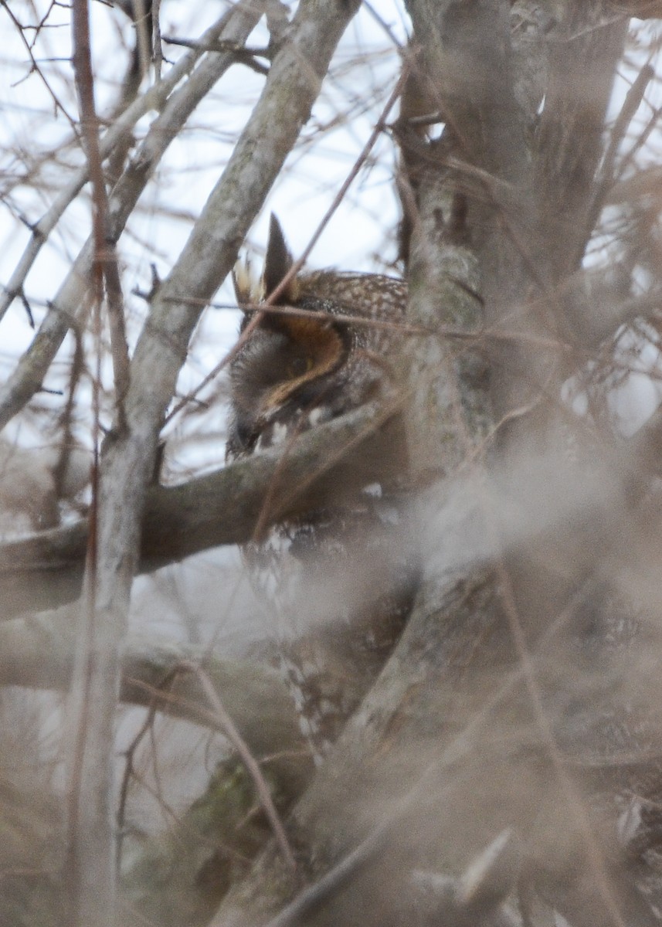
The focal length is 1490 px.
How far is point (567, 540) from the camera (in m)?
0.737
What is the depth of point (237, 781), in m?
1.050
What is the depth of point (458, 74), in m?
0.817
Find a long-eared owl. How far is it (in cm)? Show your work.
Location: (350, 505)
Endpoints: (276, 219), (324, 750)
Span in pixels = sqrt((324 - 276)^2 + (750 - 219)^2) = 533 px
Physical span: about 34.5 cm
Distance from the camera = focal length * physical span / span in pixels = 1490 * 34.5 / 533 = 96.4 cm
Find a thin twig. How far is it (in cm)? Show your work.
Location: (246, 763)
Endpoints: (195, 663), (295, 870)
Span in pixels = sqrt((295 - 195)^2 + (870 - 663)^2) = 230 px
Physical span: about 10.4 cm
Distance from the camera = focal length * physical span / span in pixels = 1490 * 10.4 / 230 = 67.4 cm
